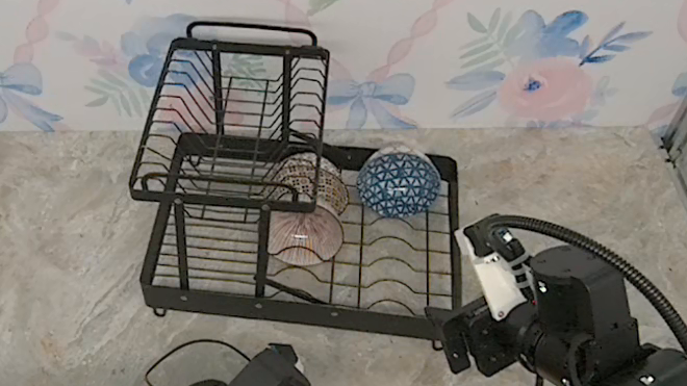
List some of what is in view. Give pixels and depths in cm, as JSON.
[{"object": "brown checker pattern bowl", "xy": [324, 187], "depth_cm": 111.4}, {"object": "blue triangle pattern bowl", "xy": [395, 182], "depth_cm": 113.3}]
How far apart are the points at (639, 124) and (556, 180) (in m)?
0.20
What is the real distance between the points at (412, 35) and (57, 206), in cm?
57.8
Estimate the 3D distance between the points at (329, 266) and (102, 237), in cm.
32.6
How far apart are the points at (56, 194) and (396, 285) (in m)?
0.52
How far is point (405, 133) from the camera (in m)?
1.24
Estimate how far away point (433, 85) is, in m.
1.20
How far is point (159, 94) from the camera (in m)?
0.95
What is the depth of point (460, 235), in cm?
72.8
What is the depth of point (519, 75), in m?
1.18
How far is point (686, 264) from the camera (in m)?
1.09
